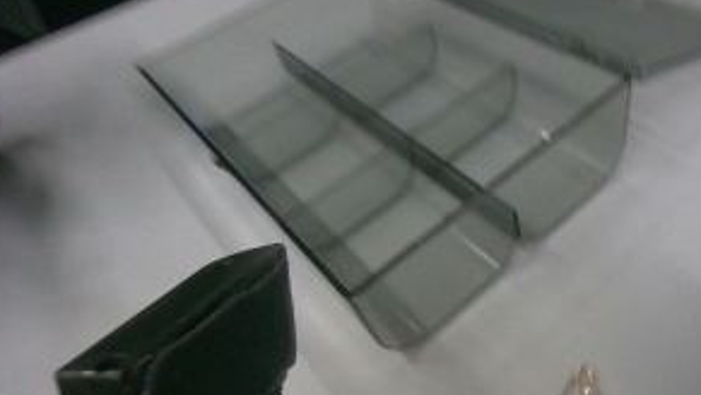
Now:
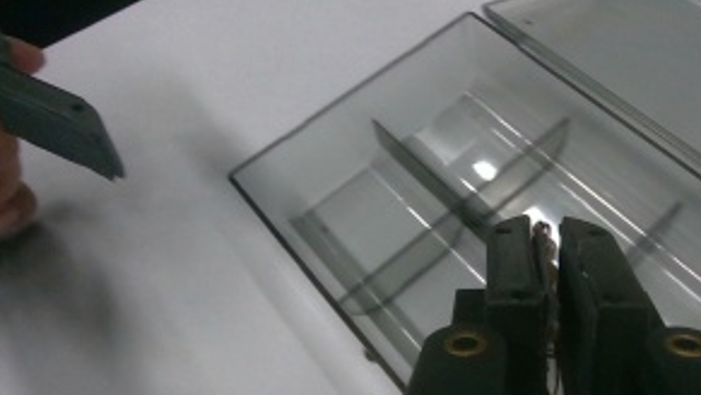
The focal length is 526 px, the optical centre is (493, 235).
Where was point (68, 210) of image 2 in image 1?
[28, 142]
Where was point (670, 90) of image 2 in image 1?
[538, 20]
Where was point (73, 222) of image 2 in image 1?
[29, 149]
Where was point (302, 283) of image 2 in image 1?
[207, 172]
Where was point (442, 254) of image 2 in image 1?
[325, 140]
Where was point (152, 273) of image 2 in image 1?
[86, 176]
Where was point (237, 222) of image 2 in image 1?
[163, 137]
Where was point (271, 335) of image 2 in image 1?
[172, 209]
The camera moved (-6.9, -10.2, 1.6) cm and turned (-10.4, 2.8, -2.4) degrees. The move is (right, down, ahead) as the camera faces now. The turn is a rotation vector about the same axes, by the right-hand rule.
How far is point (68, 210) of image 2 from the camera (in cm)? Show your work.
In image 1: (28, 142)
Lens distortion: small
Without the rotation = (28, 142) rotated by (10.4, -2.8, 2.4) degrees = (-41, 9)
Disparity in y = 9 − 210 = -201 px
Pixels from centre = 9 − 235 = -226 px
Depth = (focal length × move down − pixels from centre × move ahead) / disparity = (526 × (-10.2) − (-226) × 1.6) / (-201) = (-5365.2 − (-361.6)) / (-201) = -5003.6 / (-201) = 24.9 cm
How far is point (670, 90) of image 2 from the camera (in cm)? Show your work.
In image 1: (538, 20)
Lens distortion: small
Without the rotation = (538, 20) rotated by (10.4, -2.8, 2.4) degrees = (527, -99)
Disparity in y = -99 − 90 = -189 px
Pixels from centre = -99 − 235 = -334 px
Depth = (focal length × move down − pixels from centre × move ahead) / disparity = (526 × (-10.2) − (-334) × 1.6) / (-189) = (-5365.2 − (-534.4)) / (-189) = -4830.8 / (-189) = 25.6 cm
